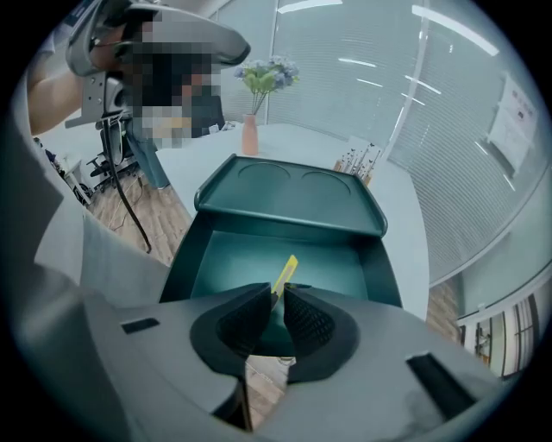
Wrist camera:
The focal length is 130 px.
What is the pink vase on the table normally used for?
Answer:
It is used for holding and displaying flowers.
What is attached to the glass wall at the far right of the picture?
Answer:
A white sheet of paper
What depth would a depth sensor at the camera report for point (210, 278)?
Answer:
15.1cm
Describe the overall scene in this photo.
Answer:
A gripper with two dark fingers is reaching toward a dark green container on a white table. The room looks like an office, with glass walls, blinds, ceiling lights and a wood-look floor. Part of a person and another piece of equipment can be seen at the upper left, where an area has been pixelated.
